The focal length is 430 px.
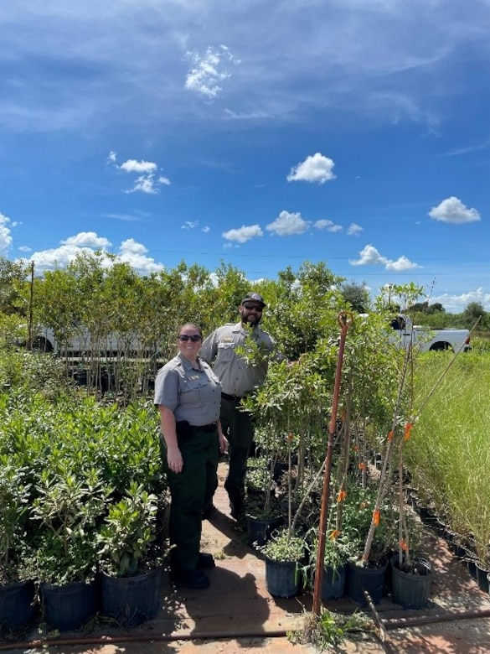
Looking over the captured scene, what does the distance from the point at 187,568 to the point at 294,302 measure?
2065 mm

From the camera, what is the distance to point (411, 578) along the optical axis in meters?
2.63

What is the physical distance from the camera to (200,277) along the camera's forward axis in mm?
7461

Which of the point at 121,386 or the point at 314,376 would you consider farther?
the point at 121,386

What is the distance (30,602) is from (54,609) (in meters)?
0.15

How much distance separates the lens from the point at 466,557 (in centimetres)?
317

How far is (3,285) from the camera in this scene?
730 inches

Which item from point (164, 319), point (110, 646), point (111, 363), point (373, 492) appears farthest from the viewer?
point (111, 363)

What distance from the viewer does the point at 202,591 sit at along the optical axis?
2.77m

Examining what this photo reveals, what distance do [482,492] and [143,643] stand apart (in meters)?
2.48

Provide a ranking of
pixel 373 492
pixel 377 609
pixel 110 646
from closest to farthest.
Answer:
1. pixel 110 646
2. pixel 377 609
3. pixel 373 492

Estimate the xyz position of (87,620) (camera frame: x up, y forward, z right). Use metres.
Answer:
(-1.63, 2.38, -0.87)

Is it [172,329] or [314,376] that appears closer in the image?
[314,376]

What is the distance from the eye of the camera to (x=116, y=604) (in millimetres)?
2406

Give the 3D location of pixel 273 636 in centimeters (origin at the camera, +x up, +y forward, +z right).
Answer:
(-171, 237, 16)

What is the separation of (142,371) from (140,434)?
4.19 metres

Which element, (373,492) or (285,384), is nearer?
(285,384)

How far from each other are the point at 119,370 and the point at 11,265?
16895mm

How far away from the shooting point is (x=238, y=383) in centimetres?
351

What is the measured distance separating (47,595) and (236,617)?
3.51 ft

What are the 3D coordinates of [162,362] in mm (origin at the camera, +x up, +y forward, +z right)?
(-640, 7727, -1475)

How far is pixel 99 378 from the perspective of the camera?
7.47 metres

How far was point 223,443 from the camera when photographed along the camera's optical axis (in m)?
3.25
